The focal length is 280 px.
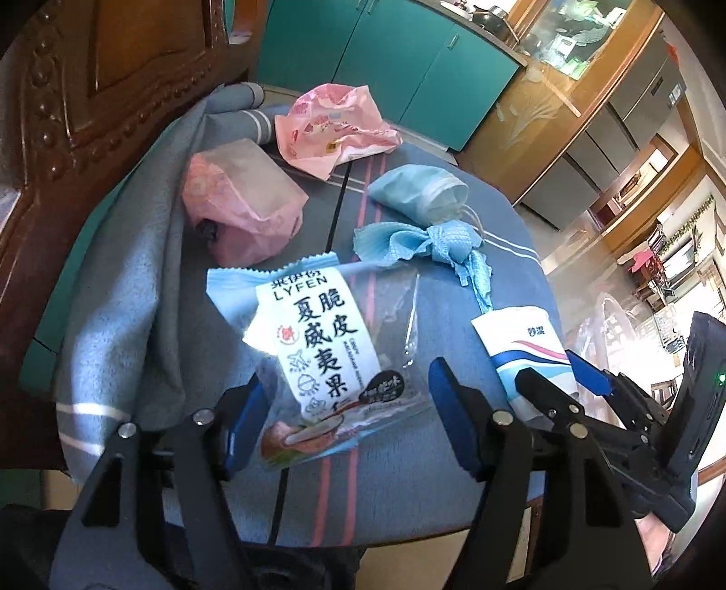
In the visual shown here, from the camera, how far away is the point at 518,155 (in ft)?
3.37

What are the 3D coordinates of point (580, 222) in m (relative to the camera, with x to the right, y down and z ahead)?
(2.538, -0.828, 2.441)

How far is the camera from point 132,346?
0.251ft

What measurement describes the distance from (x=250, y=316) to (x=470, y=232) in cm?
18.9

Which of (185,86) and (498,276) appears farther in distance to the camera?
(498,276)

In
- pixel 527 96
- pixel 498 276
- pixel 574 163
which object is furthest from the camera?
pixel 574 163

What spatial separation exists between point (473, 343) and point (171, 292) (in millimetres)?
198

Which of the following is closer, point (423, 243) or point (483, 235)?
point (423, 243)

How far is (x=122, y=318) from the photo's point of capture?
0.08m

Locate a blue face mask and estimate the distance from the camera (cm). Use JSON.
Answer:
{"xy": [418, 194], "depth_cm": 21.5}

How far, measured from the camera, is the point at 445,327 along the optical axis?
0.646ft

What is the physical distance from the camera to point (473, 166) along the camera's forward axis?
4.485 feet

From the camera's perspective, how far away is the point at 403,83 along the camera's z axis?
3.708 ft

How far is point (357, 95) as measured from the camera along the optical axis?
22.3cm

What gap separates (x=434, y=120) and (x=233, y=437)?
167.0 cm

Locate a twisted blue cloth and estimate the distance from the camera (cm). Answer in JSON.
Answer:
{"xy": [423, 245], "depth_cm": 20.3}

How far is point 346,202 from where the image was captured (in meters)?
0.23

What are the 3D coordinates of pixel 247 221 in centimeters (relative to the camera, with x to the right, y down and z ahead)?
(-5.3, -3.4, 11.9)

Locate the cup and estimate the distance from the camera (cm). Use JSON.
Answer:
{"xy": [523, 336], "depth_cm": 18.3}

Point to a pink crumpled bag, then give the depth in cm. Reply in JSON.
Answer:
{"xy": [336, 126], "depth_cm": 22.4}

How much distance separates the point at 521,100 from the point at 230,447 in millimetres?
1622
